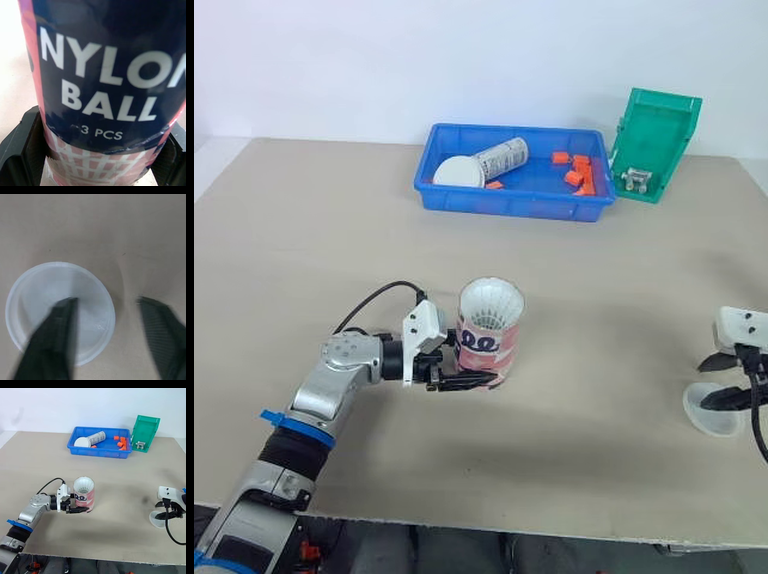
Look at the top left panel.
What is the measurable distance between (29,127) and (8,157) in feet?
0.046

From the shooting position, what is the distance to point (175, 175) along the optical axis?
0.064 meters

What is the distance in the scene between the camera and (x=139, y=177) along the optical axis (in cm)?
7.3

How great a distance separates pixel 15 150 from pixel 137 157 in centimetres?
4.7

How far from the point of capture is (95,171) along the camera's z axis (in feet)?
0.203

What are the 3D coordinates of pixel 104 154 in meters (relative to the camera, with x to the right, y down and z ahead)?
(0.004, 0.023, 0.057)

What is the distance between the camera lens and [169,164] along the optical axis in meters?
0.065

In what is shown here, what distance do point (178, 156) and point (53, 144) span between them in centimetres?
5.0

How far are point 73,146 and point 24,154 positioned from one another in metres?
0.019

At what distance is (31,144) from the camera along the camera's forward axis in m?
0.062

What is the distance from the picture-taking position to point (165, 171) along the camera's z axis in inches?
2.65

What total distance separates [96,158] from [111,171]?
0.033ft

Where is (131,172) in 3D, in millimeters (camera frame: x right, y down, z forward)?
(16, 34, 65)

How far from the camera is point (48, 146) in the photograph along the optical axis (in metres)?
0.068

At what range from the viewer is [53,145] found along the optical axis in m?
0.063

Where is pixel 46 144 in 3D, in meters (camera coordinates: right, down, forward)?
(-0.022, 0.024, 0.070)

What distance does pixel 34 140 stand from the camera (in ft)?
0.210
